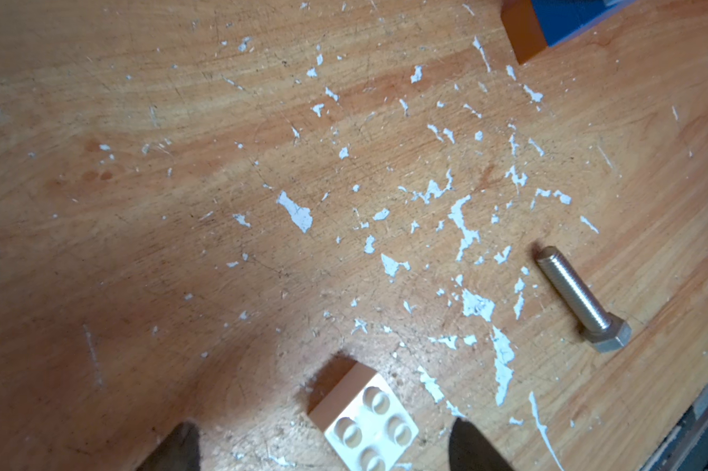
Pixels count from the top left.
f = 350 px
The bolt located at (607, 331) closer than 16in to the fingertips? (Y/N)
Y
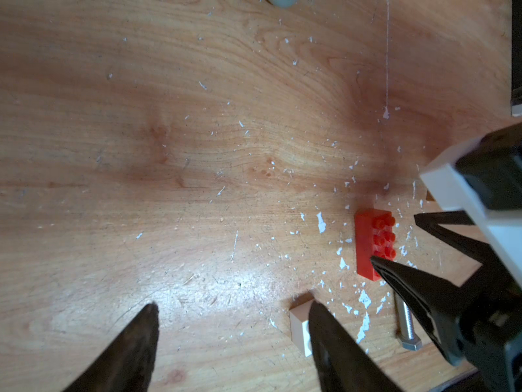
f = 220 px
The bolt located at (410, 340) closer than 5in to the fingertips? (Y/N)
N
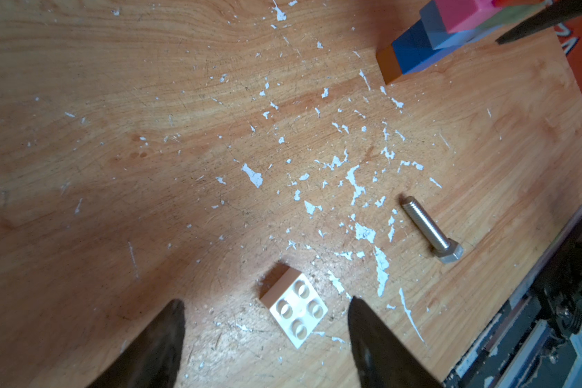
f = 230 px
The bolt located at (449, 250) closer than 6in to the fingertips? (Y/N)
N
